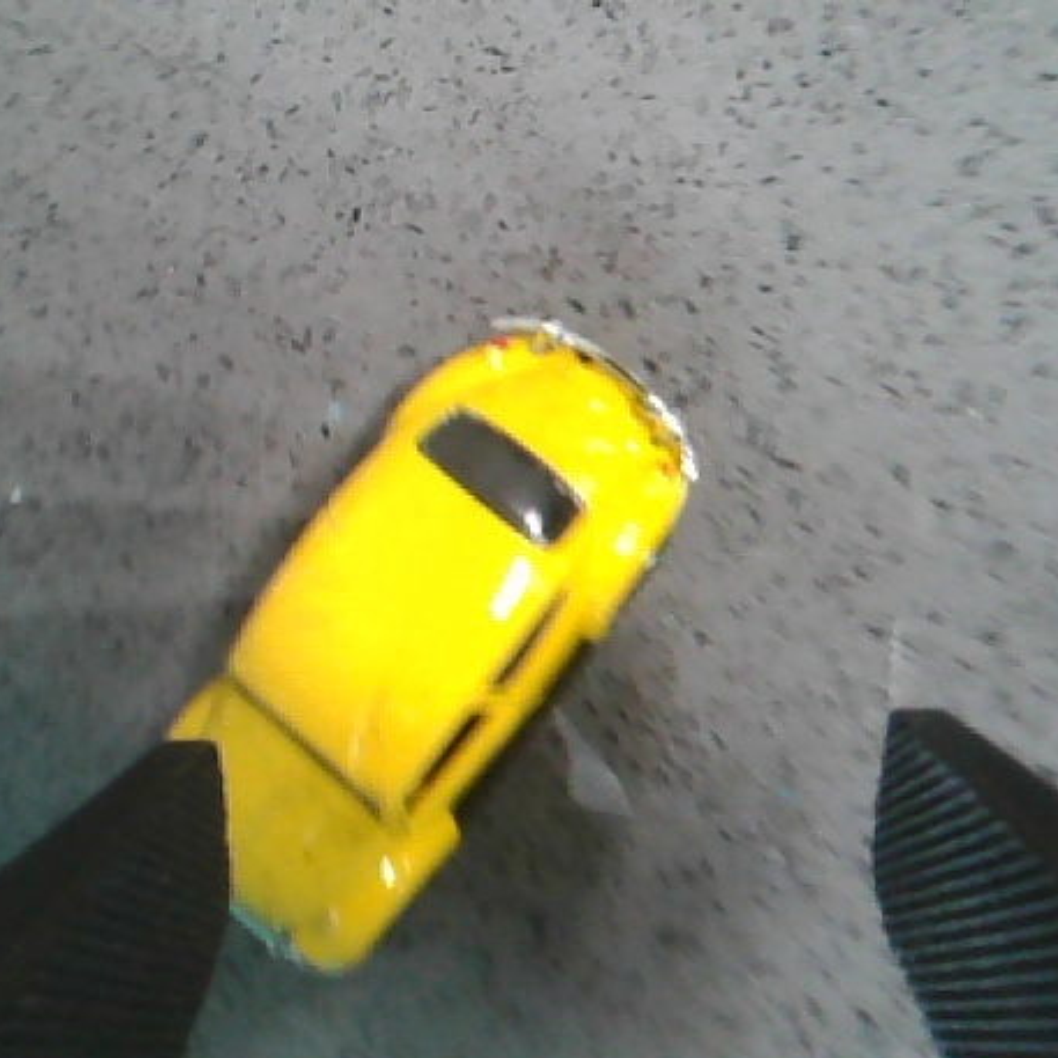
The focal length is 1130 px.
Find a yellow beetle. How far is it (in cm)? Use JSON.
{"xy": [485, 545], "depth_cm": 17.1}
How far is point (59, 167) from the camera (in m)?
0.224
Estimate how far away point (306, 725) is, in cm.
17.5
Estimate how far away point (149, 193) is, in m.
0.219
